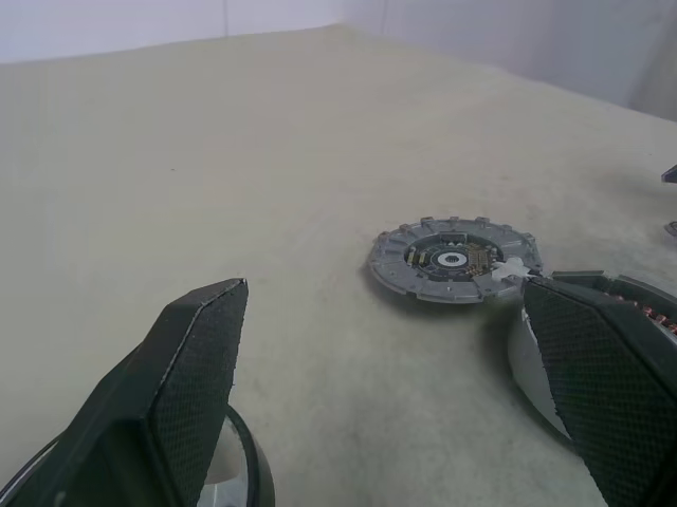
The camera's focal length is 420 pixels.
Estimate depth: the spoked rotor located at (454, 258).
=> 21.8 cm
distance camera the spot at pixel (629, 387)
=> 6.5 cm
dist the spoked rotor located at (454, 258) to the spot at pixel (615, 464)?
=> 15.3 cm
